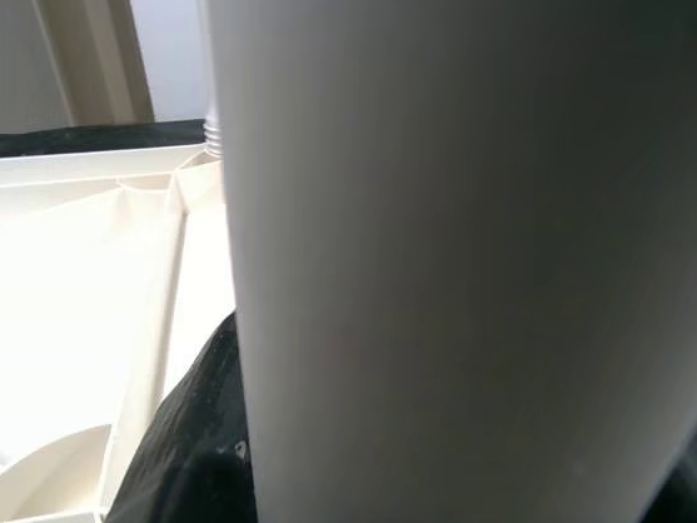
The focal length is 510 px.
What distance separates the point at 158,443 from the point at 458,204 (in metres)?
0.05

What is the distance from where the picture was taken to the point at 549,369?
5.3 cm

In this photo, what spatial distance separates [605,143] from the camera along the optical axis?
0.04 m

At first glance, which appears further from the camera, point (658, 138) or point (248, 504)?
point (248, 504)

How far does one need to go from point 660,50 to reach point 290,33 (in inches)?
1.19

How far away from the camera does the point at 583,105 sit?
1.62 inches

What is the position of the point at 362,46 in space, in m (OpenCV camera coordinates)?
(0.001, -0.018, 0.042)

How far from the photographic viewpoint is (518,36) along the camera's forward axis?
1.55 inches

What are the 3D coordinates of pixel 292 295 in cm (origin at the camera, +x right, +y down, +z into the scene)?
(-0.6, 0.4, 5.5)

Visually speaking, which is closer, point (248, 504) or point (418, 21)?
point (418, 21)

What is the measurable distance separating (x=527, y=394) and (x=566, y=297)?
0.040 ft

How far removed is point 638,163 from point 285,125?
0.03 metres

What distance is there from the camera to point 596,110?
4.1 cm

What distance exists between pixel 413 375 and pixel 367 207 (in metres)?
0.02

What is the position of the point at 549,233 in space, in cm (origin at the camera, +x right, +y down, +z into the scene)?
(1.8, -0.3, 4.6)

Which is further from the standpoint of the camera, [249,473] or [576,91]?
[249,473]

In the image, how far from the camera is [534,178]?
0.142 ft

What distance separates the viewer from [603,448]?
59 mm

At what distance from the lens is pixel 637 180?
0.04 m

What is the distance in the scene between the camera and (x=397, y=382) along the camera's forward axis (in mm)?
55
